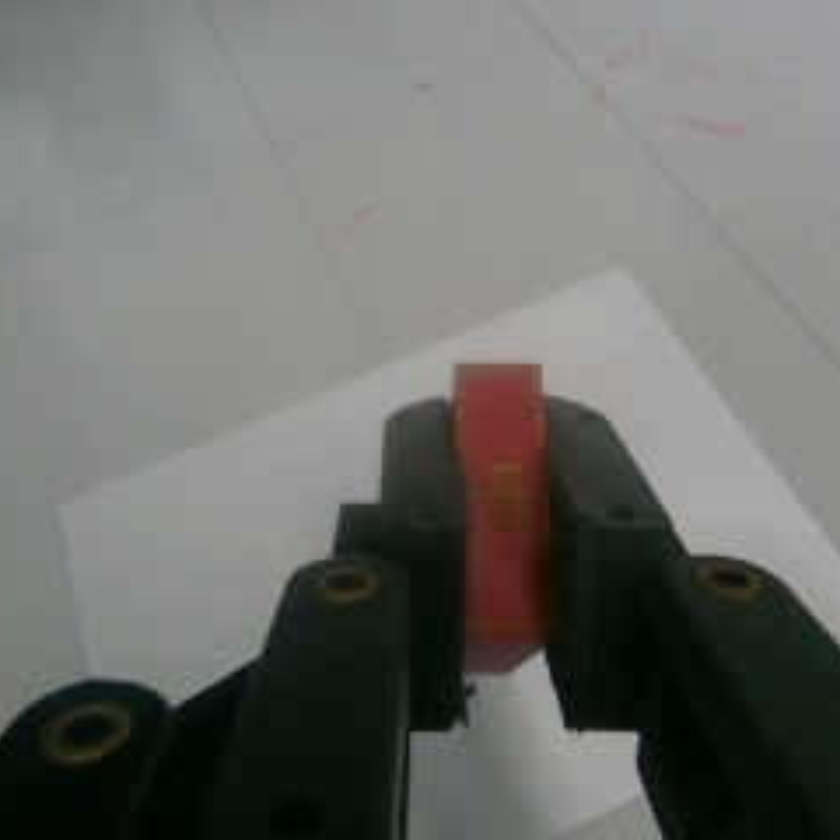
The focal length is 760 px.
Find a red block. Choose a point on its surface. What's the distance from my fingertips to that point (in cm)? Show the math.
Where the fingertips would meet: at (482, 463), depth ≈ 11.2 cm
Red block: at (498, 390), depth ≈ 9.8 cm
Forward = object depth - fingertip depth = 9.8 - 11.2 = -1.4 cm
Right of the fingertips ≈ 0.1 cm
Down from the fingertips ≈ -1.0 cm
Total distance = sqrt(forward^2 + right^2 + down^2) = sqrt((-1.4)^2 + 0.1^2 + (-1.0)^2) = 1.7 cm
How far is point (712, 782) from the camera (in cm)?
6.1
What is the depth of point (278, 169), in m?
0.221
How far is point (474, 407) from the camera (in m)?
0.097
